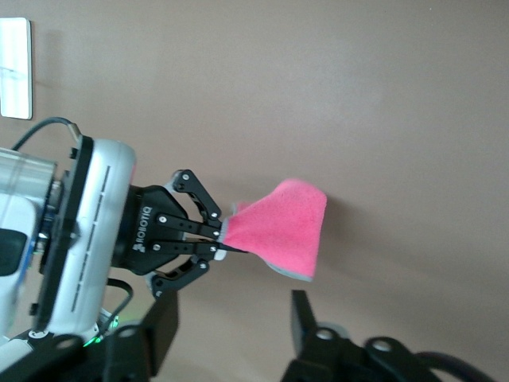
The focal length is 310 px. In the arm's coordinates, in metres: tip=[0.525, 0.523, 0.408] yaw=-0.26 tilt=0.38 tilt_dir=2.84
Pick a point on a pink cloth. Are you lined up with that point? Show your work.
Pink cloth: pixel (285, 227)
Going straight down, the gripper lands at: (311, 226)
Error right in the picture ~ -0.025 m
Error up in the picture ~ 0.003 m
Picture right, in the arm's axes = (cos(yaw), sin(yaw)) = (cos(-0.26), sin(-0.26)) = (0.966, -0.257)
Picture up, in the arm's axes = (-sin(yaw), cos(yaw)) = (0.257, 0.966)
Move = error right * picture right + error up * picture up = -0.025 * (0.966, -0.257) + 0.003 * (0.257, 0.966) = (-0.023, 0.009) m
Target = tip + move = (0.525, 0.523) + (-0.023, 0.009) = (0.502, 0.532) m
Length of the move = sqrt((-0.023)**2 + 0.009**2) = 0.025 m
Lined up (within 0.02 m)? 0.025 >= 0.02, so no
